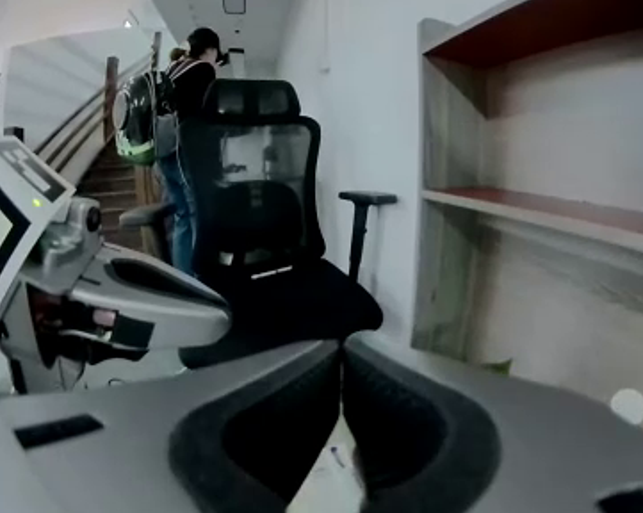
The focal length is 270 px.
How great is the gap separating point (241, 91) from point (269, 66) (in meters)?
3.387

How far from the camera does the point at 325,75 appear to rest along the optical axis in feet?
3.904

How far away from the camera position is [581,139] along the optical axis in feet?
0.733

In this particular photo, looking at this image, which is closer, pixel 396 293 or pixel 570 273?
pixel 570 273

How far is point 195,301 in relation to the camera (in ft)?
0.580

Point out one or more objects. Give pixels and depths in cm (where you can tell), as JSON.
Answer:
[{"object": "pack", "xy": [321, 512]}, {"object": "person", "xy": [184, 139], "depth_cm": 82.4}]

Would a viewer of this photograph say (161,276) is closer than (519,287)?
Yes

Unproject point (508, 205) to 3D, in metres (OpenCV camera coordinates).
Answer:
(0.188, -0.046, 0.233)

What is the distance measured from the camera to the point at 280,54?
2.742 m

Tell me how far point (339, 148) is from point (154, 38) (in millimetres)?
6484

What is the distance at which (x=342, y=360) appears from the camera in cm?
10.7

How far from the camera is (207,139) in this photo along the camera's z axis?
34.09 inches

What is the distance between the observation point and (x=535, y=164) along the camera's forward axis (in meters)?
0.298

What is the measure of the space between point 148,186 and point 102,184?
1.650 m

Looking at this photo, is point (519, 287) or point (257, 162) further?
point (257, 162)

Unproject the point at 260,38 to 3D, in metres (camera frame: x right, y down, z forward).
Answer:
(-0.819, -2.704, 2.699)

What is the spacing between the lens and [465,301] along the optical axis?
0.461 m

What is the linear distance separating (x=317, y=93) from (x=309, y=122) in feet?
1.745
